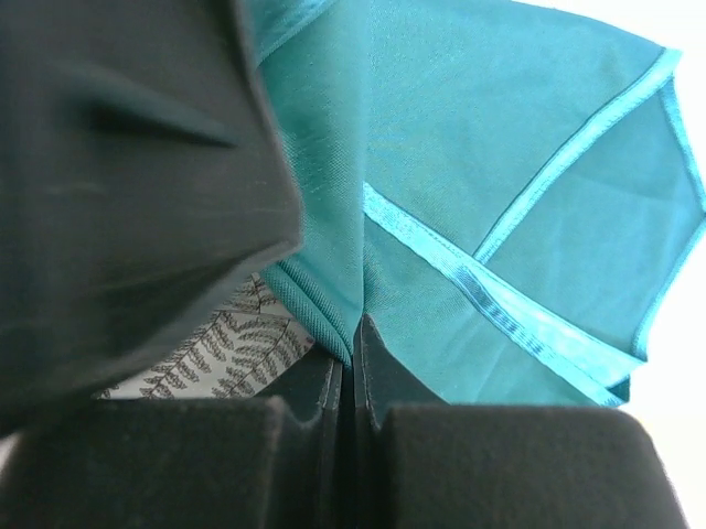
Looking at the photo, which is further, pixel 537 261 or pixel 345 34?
pixel 537 261

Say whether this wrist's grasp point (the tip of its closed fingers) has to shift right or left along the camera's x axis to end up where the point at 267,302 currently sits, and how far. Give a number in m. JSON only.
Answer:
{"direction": "left", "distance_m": 0.028}

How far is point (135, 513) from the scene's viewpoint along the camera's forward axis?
0.097 feet

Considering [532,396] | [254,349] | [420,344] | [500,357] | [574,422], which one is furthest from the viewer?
[532,396]

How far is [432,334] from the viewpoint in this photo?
187mm

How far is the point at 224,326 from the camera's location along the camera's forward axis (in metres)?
0.14

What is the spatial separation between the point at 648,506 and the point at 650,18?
0.26 m

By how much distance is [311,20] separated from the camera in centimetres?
12.0

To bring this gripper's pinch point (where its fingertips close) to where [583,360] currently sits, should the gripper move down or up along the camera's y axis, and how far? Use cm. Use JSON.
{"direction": "down", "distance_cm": 3.4}

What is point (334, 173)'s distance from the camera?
0.13 m

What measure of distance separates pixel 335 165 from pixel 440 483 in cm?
11.0

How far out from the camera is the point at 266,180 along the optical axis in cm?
8.1

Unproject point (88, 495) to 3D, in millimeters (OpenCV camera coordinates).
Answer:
(-19, 16, 30)

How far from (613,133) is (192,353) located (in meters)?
0.23

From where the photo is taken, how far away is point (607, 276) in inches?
9.95

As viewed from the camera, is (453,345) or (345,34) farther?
(453,345)

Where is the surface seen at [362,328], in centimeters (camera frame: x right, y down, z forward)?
(0.3, 1.8, 12.9)

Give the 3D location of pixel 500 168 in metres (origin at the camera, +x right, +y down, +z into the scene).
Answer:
(0.065, -0.045, 0.191)

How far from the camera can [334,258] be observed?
5.05 inches

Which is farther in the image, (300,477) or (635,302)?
(635,302)

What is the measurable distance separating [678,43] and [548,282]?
0.15m

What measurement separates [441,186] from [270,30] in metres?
0.09

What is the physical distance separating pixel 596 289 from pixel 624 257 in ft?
0.10

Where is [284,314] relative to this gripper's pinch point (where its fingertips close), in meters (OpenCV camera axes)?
(-0.023, -0.003, 0.001)

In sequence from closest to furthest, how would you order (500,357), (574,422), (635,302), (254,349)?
1. (574,422)
2. (254,349)
3. (500,357)
4. (635,302)

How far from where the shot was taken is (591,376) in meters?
0.26

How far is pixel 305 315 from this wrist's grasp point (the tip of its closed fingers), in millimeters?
29
